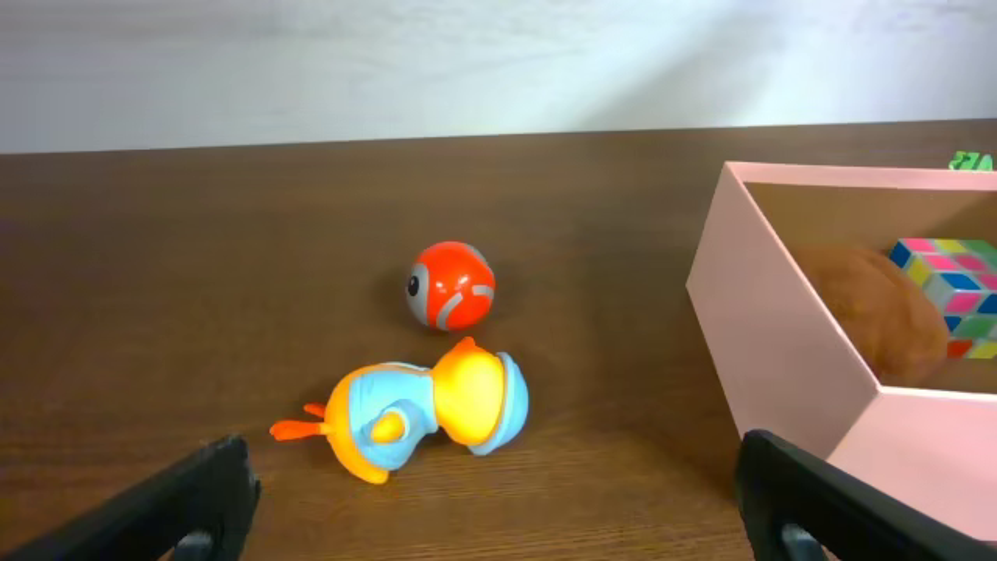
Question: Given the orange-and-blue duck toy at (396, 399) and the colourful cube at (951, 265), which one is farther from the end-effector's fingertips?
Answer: the colourful cube

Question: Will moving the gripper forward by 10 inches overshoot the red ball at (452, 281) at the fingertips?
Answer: yes

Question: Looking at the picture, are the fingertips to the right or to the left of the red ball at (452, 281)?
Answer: right

